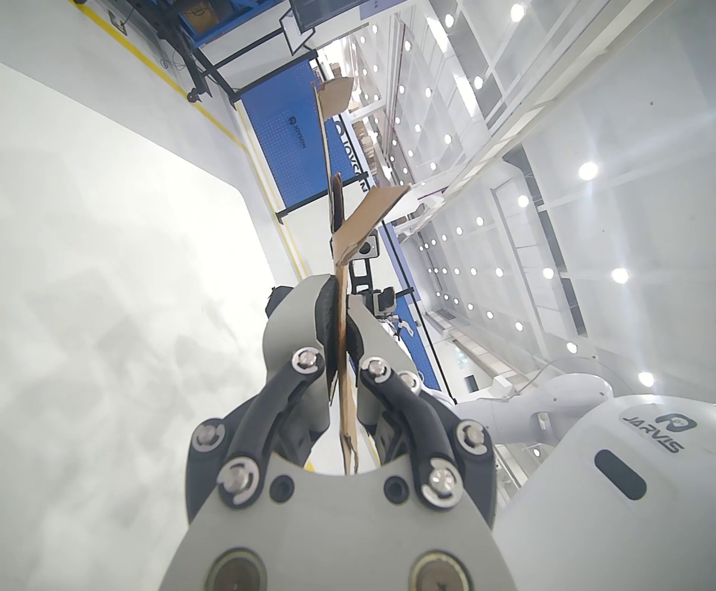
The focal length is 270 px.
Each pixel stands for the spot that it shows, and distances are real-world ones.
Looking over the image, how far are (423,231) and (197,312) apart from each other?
707.3cm

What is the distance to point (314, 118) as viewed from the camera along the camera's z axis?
3036mm

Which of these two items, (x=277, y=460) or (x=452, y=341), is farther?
(x=452, y=341)

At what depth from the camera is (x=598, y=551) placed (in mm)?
214

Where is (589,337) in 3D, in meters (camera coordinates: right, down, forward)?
(3.805, 0.570, 3.915)

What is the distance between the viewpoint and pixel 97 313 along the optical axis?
0.848ft

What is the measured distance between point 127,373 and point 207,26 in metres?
3.277

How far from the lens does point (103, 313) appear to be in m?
0.265

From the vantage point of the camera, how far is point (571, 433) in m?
0.335

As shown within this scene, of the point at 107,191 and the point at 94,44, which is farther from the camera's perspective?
the point at 94,44

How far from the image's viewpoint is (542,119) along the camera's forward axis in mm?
3225

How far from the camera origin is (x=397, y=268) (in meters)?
3.176

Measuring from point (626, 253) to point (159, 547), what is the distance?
4474 mm

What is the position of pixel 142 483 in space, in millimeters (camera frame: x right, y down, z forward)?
(-193, 176, 243)

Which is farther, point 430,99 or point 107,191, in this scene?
point 430,99

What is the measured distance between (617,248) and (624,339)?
1.288m

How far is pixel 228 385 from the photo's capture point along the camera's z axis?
0.423 meters
